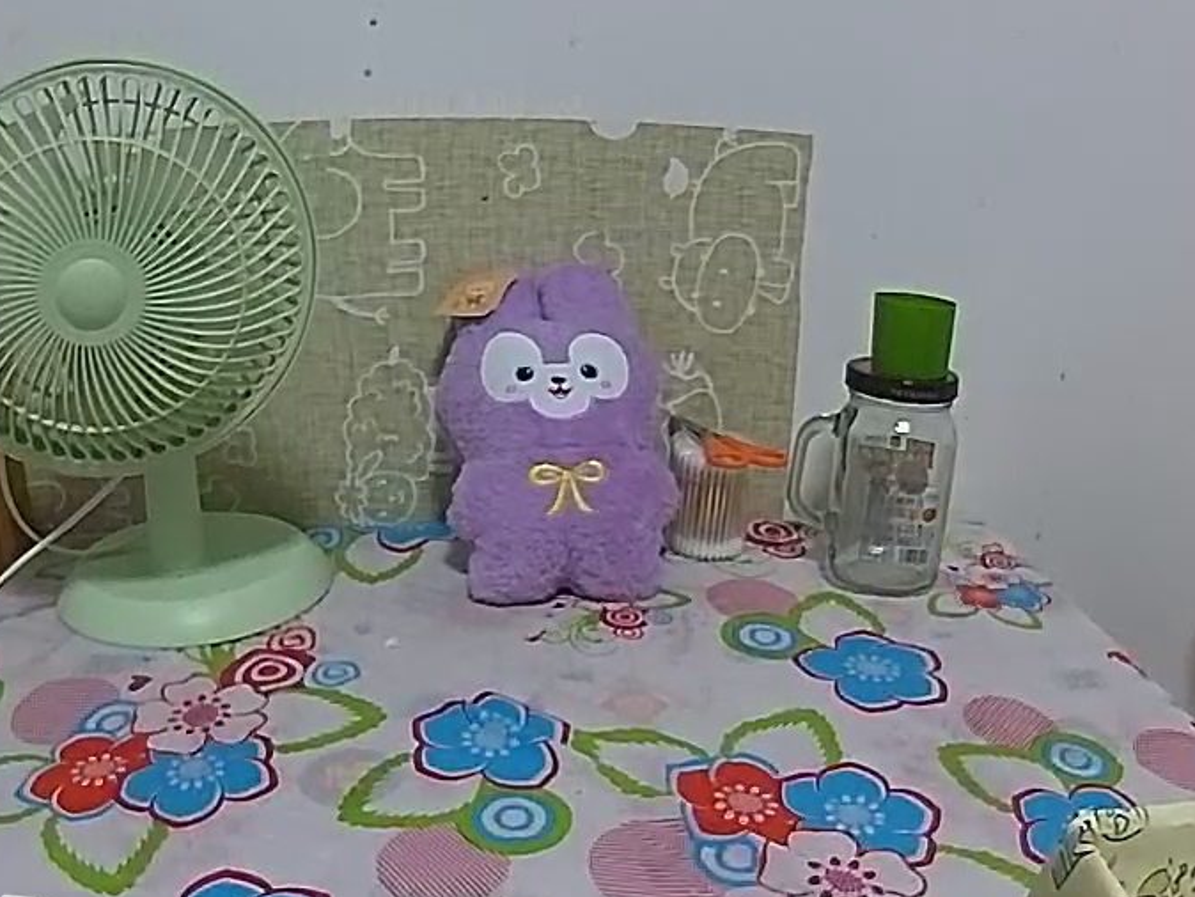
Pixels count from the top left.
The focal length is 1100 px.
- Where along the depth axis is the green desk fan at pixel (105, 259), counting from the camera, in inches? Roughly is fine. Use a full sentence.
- Measured from the camera, the green desk fan at pixel (105, 259) is 19 in away.
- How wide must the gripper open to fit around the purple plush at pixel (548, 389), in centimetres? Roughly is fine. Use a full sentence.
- The width across the purple plush at pixel (548, 389) works out to 13 cm.
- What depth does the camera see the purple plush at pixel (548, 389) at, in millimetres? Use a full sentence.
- The depth of the purple plush at pixel (548, 389) is 654 mm.
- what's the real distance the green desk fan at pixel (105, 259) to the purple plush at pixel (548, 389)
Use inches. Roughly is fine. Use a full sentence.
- The distance separating the green desk fan at pixel (105, 259) and the purple plush at pixel (548, 389) is roughly 11 in.
